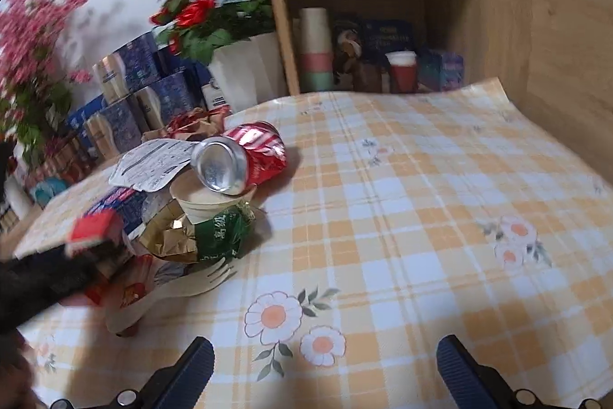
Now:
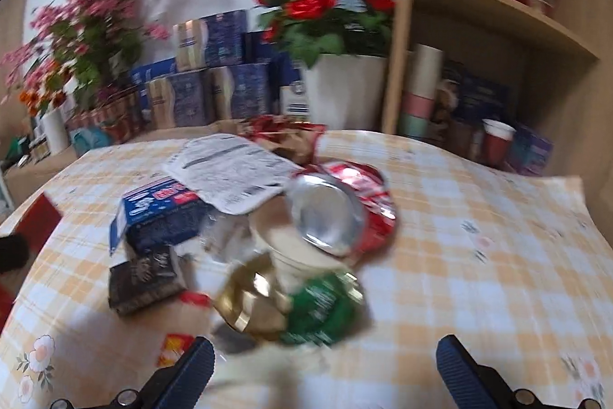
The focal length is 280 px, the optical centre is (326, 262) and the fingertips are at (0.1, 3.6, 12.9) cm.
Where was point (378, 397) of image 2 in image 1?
[278, 285]
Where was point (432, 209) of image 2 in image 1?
[333, 140]
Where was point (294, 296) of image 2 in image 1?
[200, 226]
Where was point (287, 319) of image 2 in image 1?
[196, 242]
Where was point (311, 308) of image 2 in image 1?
[214, 230]
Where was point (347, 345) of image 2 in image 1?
[251, 253]
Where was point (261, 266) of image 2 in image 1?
[176, 214]
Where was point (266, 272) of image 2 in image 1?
[180, 217]
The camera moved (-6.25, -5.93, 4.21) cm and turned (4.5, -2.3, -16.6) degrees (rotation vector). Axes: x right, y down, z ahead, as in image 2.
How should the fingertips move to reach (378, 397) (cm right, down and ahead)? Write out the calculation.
In image 1: (278, 285)
Lens distortion: too large to triangulate
Estimated depth ~ 15.1 cm
Right of the camera ~ 3.1 cm
Down from the camera ~ 8.1 cm
Offset = (right, down, depth) - fingertips = (3.1, 8.1, 15.1) - (0.1, 3.6, 12.9) = (3.0, 4.5, 2.2) cm
Between the fingers? no
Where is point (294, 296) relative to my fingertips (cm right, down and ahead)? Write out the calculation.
In image 1: (200, 226)
Lens distortion: too large to triangulate
Estimated depth ~ 16.9 cm
Right of the camera = (x - centre x) * depth / focal length = (294 - 326) * 16.9 / 280 = -1.9 cm
Down from the camera = (y - centre y) * depth / focal length = (296 - 262) * 16.9 / 280 = 2.1 cm
Offset = (right, down, depth) - fingertips = (-1.9, 2.1, 16.9) - (0.1, 3.6, 12.9) = (-2.0, -1.5, 4.0) cm
Between the fingers? no
